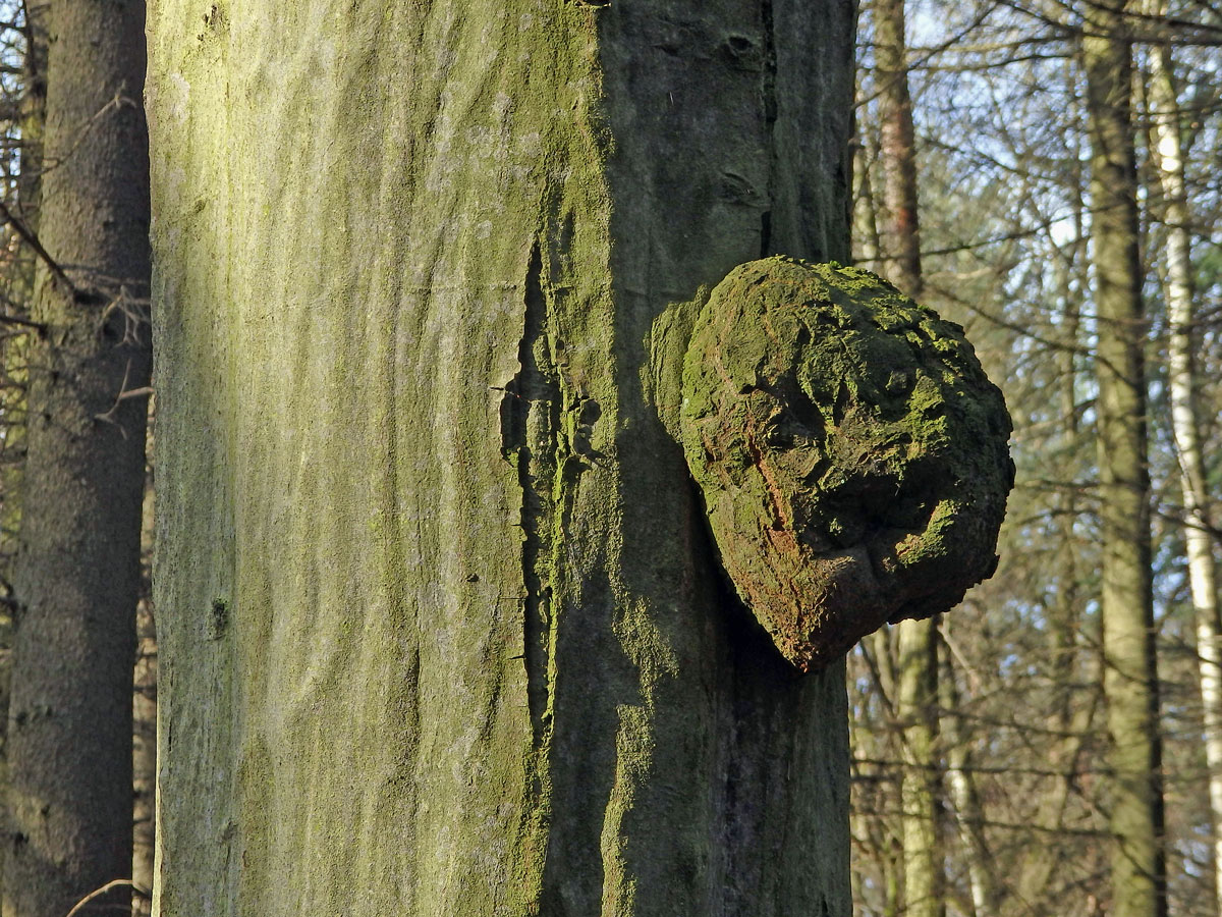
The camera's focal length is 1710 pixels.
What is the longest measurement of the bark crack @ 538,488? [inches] 11.6
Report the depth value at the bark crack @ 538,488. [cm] 100.0
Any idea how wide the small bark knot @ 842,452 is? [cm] 18.6
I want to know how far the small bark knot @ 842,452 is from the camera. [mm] 1003
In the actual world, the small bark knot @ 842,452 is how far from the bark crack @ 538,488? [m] 0.179
